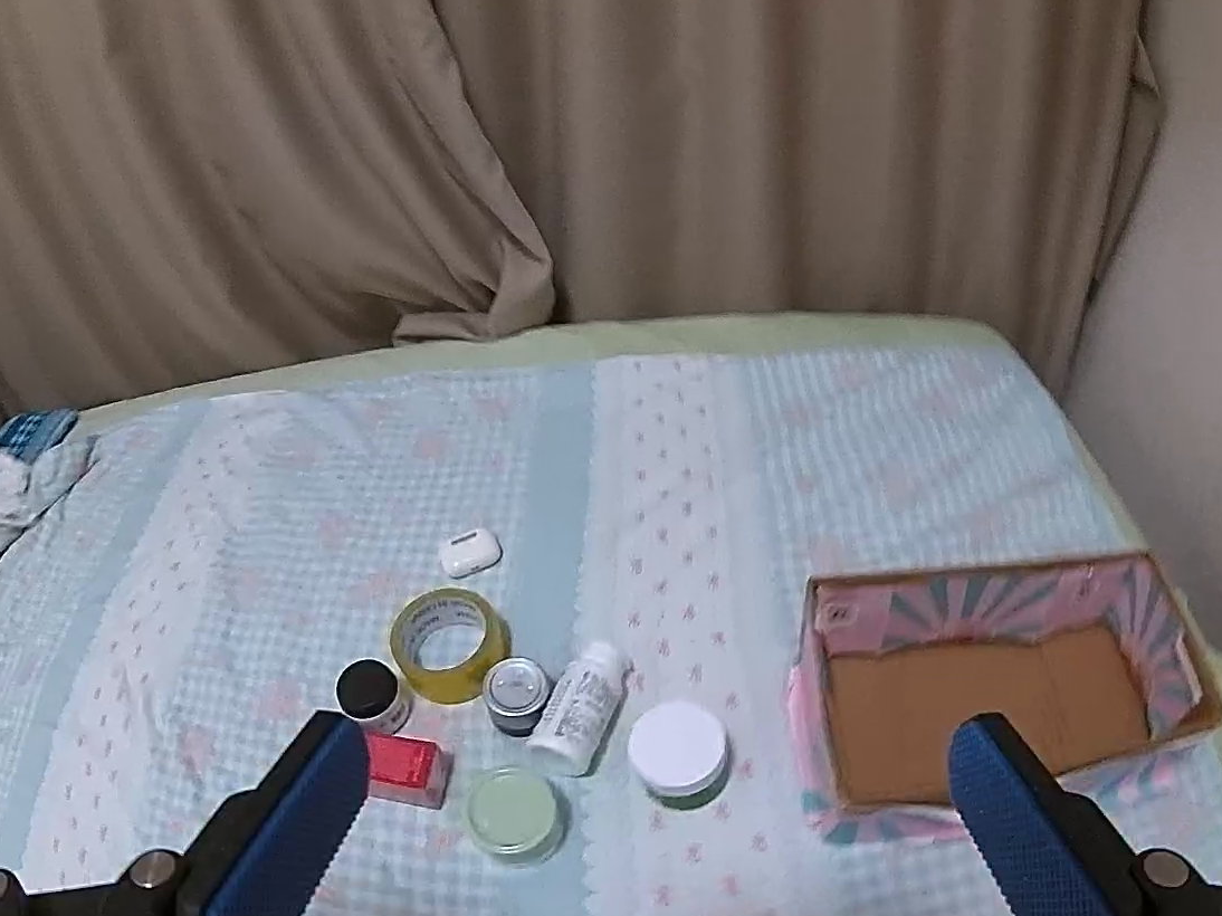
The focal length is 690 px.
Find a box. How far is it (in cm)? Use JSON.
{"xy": [1086, 651], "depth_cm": 51.6}
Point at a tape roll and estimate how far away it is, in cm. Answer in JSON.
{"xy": [433, 611], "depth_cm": 58.2}
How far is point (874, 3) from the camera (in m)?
0.642
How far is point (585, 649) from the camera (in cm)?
54.9
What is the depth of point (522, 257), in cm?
85.1
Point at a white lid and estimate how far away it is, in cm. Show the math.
Pixel: (676, 742)
Endpoints: (638, 773), (719, 722)
Apparent size = sqrt((719 - 638)**2 + (773 - 722)**2) = 96 px
Actual size ~ 6.7 cm
Distance from the camera = focal length * actual size / apparent size = 690 * 6.7 / 96 = 48.2 cm
